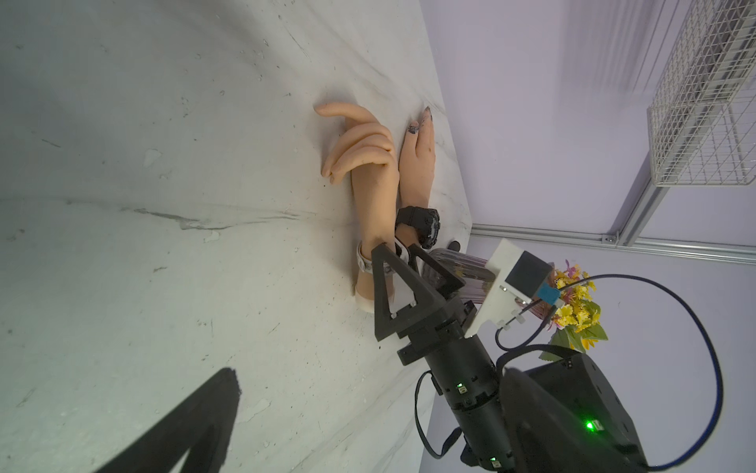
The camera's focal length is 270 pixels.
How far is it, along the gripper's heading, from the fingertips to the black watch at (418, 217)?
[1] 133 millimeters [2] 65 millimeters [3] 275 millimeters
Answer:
3
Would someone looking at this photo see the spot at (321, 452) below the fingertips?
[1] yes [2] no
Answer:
1
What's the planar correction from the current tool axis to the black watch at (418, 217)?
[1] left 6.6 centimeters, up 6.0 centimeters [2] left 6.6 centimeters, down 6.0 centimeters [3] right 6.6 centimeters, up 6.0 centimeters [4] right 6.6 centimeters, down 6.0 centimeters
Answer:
4
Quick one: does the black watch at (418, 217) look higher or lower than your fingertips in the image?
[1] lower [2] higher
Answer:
2
